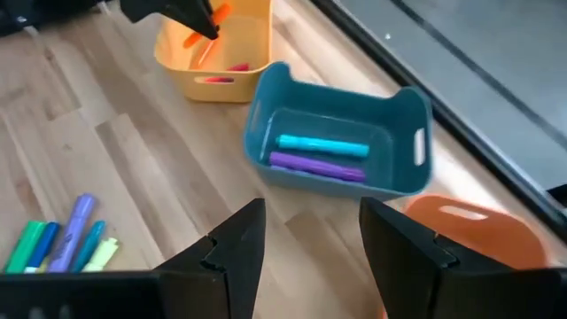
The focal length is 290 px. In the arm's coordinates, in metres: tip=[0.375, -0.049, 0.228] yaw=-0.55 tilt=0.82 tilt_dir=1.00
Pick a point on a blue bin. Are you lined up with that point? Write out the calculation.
Blue bin: pixel (341, 111)
Going straight down, the gripper lands at: (294, 271)
Offset right in the picture ≈ 0.066 m
Offset up in the picture ≈ 0.207 m
Picture right, in the arm's axes = (cos(yaw), sin(yaw)) = (cos(-0.55), sin(-0.55)) = (0.853, -0.523)
Picture up, in the arm's axes = (-sin(yaw), cos(yaw)) = (0.523, 0.853)
Move = offset right × picture right + offset up × picture up = 0.066 × (0.853, -0.523) + 0.207 × (0.523, 0.853) = (0.165, 0.142) m
Goal = tip + move = (0.375, -0.049) + (0.165, 0.142) = (0.540, 0.093) m
Distance to move = √(0.165² + 0.142²) = 0.218 m
Lined up (within 0.02 m)? 0.218 ≥ 0.02, so no
